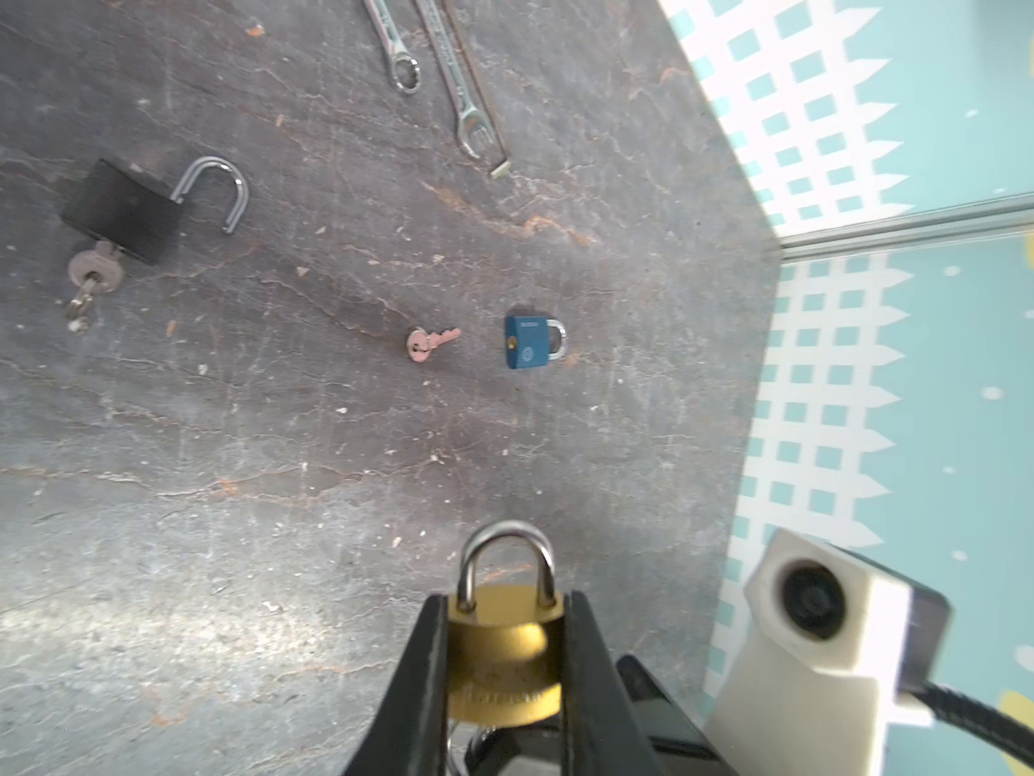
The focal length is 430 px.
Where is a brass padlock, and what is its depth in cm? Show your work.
Pixel: (505, 621)
Endpoints: (449, 623), (562, 624)
Span in pixels = sqrt((562 - 449)^2 + (624 - 623)^2) = 113 px
Actual span: about 2.2 cm
Depth = focal length * actual span / span in pixels = 430 * 2.2 / 113 = 8.4 cm
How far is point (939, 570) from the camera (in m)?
0.505
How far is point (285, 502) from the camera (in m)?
0.236
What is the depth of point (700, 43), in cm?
52.1
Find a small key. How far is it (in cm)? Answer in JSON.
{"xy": [419, 343], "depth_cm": 28.5}
